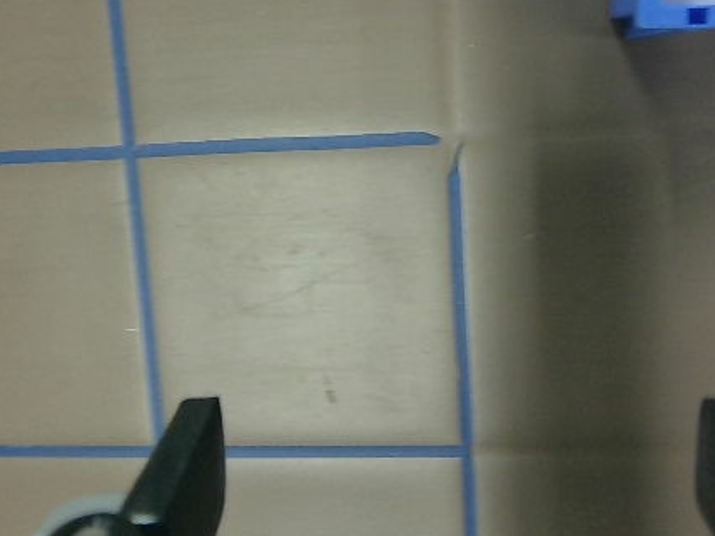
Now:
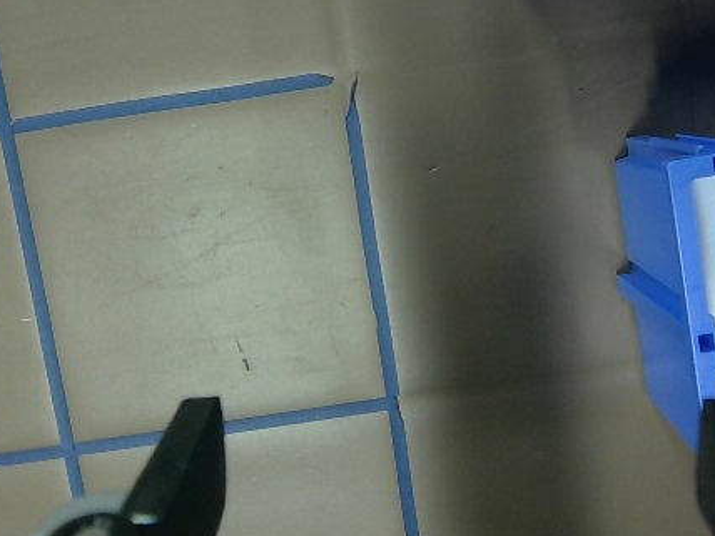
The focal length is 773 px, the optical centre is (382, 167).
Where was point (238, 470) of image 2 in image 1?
[309, 493]
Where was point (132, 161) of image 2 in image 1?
[243, 196]
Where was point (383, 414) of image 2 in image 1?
[456, 461]
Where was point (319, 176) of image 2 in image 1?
[417, 229]
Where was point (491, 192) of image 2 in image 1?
[583, 264]
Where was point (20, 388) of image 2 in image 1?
[121, 390]
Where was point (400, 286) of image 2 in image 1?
[483, 342]
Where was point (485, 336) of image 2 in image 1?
[560, 399]
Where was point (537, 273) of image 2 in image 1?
[618, 345]
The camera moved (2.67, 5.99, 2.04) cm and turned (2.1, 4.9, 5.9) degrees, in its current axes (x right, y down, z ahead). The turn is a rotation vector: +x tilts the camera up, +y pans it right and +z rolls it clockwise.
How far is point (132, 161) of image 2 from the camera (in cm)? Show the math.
In image 1: (243, 196)
Lens distortion: small
With the camera's turn undone = (243, 196) rotated by (-2.1, -4.9, -5.9) degrees = (179, 243)
Shift in y = 243 − 161 = 82 px
Pixels from centre = 243 − 167 = 76 px
Depth = (focal length × move down − pixels from centre × move ahead) / shift = (773 × 5.99 − 76 × 2.04) / 82 = (4630.27 − 155.04) / 82 = 4475.23 / 82 = 54.6 cm
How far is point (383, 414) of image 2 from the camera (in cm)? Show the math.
In image 1: (456, 461)
Lens distortion: small
With the camera's turn undone = (456, 461) rotated by (-2.1, -4.9, -5.9) degrees = (422, 486)
Shift in y = 486 − 414 = 72 px
Pixels from centre = 486 − 167 = 319 px
Depth = (focal length × move down − pixels from centre × move ahead) / shift = (773 × 5.99 − 319 × 2.04) / 72 = (4630.27 − 650.76) / 72 = 3979.51 / 72 = 55.3 cm
